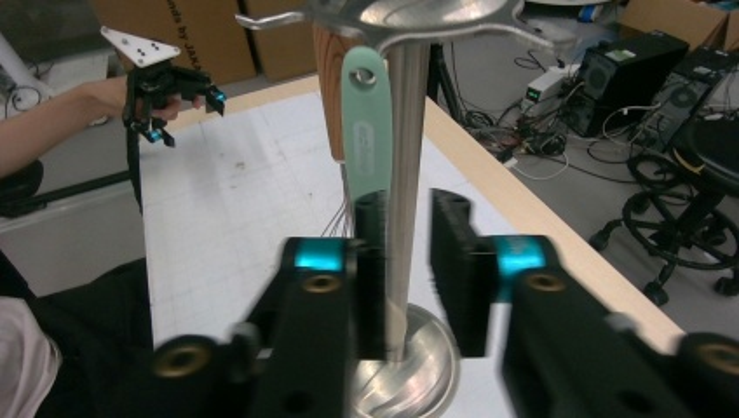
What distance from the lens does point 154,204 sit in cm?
62.1

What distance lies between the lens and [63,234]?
1.415 meters

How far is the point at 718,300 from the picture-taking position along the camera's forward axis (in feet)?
3.755

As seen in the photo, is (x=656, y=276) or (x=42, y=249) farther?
(x=42, y=249)

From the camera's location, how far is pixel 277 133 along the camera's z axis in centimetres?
73.8

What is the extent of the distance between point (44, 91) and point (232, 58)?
948mm

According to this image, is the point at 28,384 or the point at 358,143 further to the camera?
the point at 28,384

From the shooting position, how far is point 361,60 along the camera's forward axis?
10.7 cm

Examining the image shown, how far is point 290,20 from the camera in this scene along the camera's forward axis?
153 millimetres

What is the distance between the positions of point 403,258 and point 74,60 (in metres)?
2.820

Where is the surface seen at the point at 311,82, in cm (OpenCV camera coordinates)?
(-13.7, -29.3, 88.4)

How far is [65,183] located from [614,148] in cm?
236.0

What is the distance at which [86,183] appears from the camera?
1547 mm

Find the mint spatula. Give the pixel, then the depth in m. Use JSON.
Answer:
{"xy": [361, 114], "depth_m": 0.118}

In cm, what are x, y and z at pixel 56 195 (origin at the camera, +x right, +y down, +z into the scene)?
(-126.4, -4.9, 151.6)

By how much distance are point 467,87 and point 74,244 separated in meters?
1.894

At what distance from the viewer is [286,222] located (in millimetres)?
585

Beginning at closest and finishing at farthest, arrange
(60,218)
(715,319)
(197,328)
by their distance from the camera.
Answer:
1. (197,328)
2. (715,319)
3. (60,218)
